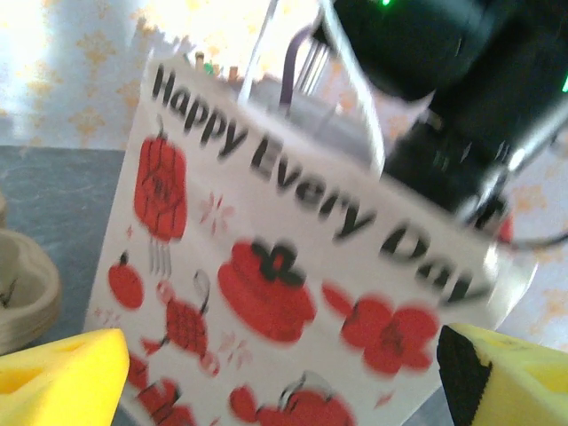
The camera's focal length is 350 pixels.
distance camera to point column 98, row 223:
450 millimeters.
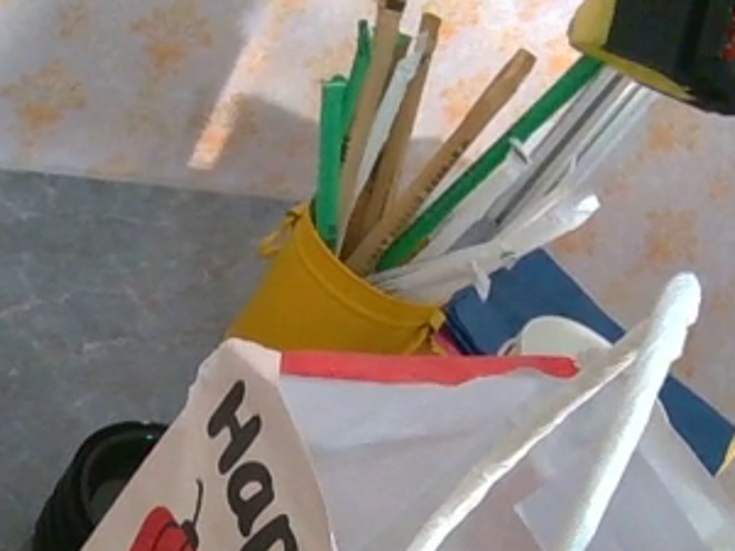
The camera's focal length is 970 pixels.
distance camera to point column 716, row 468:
676 millimeters.
